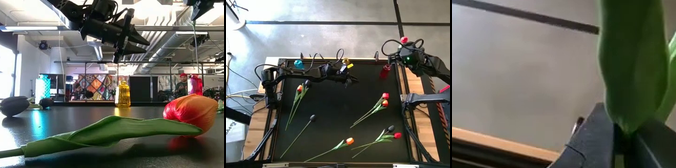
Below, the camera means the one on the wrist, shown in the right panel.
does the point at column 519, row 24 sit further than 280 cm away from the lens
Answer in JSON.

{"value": false}

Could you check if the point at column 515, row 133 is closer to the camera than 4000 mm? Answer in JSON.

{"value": true}

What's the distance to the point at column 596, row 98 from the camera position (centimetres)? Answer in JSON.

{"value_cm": 168.1}

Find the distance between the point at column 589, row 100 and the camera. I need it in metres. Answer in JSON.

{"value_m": 1.674}

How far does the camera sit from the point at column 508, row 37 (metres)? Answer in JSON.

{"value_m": 1.931}

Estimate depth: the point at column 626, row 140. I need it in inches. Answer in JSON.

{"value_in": 3.5}

